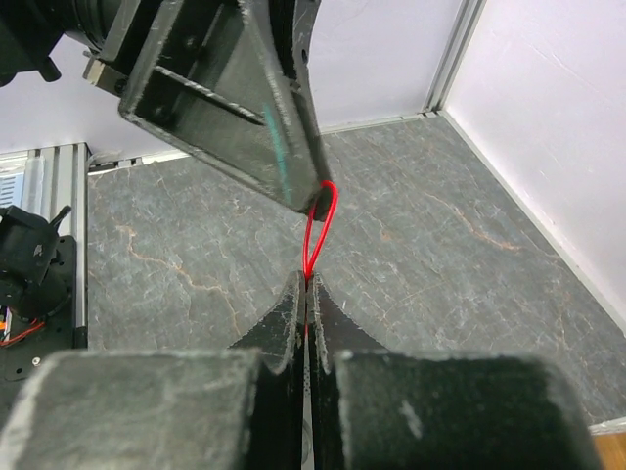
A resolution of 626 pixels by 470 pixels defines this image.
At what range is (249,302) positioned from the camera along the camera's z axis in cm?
52.4

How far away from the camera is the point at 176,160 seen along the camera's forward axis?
0.68 metres

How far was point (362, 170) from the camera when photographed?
694 mm

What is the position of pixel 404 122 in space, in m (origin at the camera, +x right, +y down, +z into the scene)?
(0.193, -0.234, 0.791)

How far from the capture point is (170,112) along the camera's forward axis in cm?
15.8

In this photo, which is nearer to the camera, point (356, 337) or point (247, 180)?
point (356, 337)

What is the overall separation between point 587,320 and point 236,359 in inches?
26.19

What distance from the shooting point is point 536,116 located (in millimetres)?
643

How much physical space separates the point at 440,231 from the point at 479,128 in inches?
11.26

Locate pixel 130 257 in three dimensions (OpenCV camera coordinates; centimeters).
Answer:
(-26.2, 3.1, 55.1)

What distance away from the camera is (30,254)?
1.322 feet

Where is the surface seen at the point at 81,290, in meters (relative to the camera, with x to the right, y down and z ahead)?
(-0.310, 0.074, 0.512)

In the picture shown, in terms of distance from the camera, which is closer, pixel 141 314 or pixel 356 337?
pixel 356 337

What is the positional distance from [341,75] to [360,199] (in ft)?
0.89

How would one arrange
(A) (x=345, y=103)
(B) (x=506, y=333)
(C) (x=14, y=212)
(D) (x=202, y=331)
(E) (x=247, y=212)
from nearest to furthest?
(C) (x=14, y=212)
(D) (x=202, y=331)
(B) (x=506, y=333)
(E) (x=247, y=212)
(A) (x=345, y=103)

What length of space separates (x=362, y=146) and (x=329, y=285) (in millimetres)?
315

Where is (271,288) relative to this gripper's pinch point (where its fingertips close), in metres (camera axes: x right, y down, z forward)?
(-0.054, 0.056, 0.389)

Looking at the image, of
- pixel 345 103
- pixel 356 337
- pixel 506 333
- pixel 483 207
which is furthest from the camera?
pixel 345 103

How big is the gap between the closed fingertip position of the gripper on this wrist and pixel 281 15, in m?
0.12

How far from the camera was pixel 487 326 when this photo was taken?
530 millimetres

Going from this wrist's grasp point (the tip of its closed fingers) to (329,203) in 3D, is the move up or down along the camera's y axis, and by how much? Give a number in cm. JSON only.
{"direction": "up", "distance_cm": 3.1}

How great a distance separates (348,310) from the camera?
52.7 cm

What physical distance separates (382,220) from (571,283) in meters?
0.30

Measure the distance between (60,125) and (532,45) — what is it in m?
0.80

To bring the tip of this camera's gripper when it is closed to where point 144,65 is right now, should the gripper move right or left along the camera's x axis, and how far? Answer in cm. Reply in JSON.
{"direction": "left", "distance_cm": 6.3}

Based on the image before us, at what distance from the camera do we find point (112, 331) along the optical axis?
1.589ft

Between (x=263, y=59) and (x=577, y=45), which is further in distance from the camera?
(x=577, y=45)
